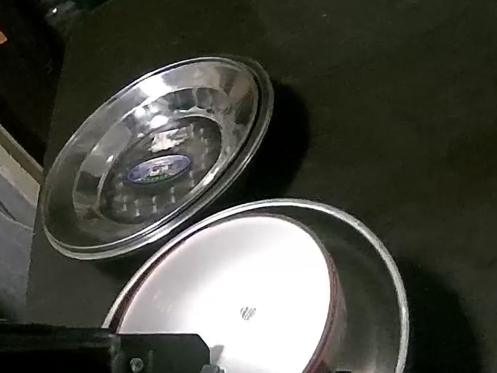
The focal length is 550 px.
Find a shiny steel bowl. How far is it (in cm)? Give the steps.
Position in the image: (170, 141)
Edges: (51, 242), (260, 67)
Apparent size = sqrt((260 - 51)**2 + (242 - 67)**2) = 273 px
Physical size ~ 16.1 cm
Depth = focal length * physical size / apparent size = 550 * 16.1 / 273 = 32.4 cm
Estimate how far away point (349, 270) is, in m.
0.172
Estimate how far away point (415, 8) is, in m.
0.346
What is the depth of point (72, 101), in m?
0.492
